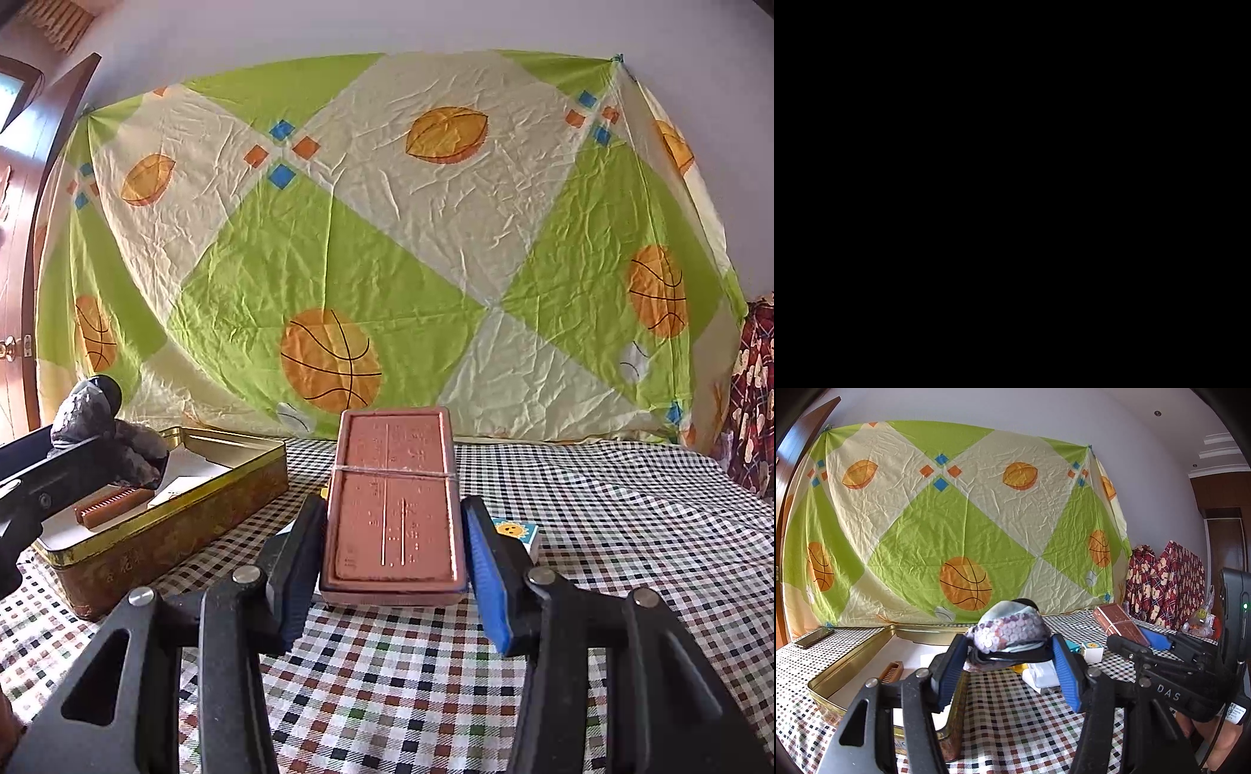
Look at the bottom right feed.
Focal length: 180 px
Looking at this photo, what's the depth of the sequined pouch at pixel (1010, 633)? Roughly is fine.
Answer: 0.10 meters
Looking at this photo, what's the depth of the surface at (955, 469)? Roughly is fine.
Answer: 0.46 meters
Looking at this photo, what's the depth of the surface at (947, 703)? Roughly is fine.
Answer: 0.07 meters
